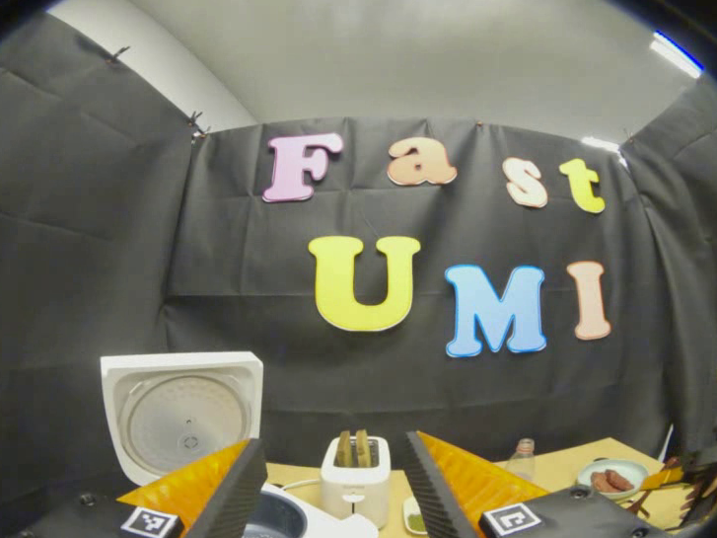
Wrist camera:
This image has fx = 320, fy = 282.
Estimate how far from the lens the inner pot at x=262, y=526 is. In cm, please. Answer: 36.2 centimetres
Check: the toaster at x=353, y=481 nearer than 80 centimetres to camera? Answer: yes
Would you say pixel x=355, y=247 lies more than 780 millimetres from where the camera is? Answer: yes
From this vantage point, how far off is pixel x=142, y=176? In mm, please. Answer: 901 millimetres
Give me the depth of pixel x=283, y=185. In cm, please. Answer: 110.4 centimetres
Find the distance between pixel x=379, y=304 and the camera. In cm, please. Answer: 94.9 centimetres
